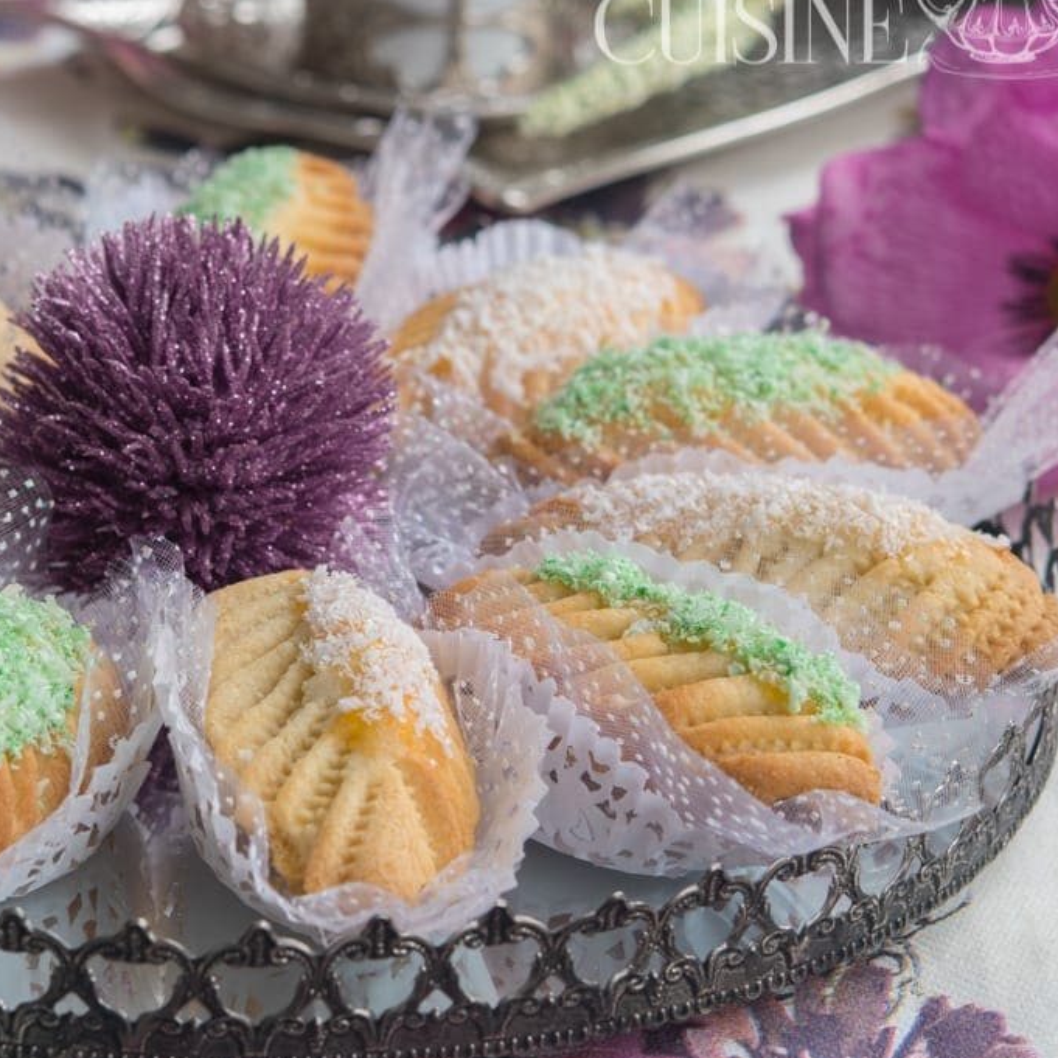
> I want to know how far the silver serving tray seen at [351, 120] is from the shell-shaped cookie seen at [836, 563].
0.271 meters or so.
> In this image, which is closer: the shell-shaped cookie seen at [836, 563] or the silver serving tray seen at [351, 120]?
Pretty sure it's the shell-shaped cookie.
